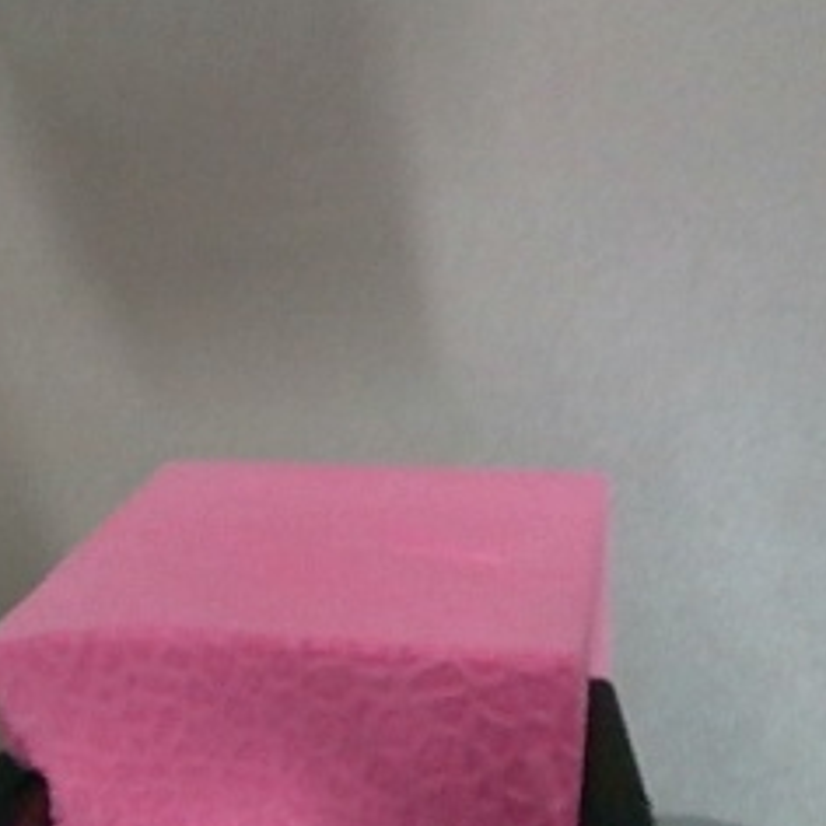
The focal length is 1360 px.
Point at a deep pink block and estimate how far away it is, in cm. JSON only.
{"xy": [292, 691], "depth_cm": 12.5}
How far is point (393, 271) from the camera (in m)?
0.28
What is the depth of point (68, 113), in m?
0.28
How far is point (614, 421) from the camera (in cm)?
29.0
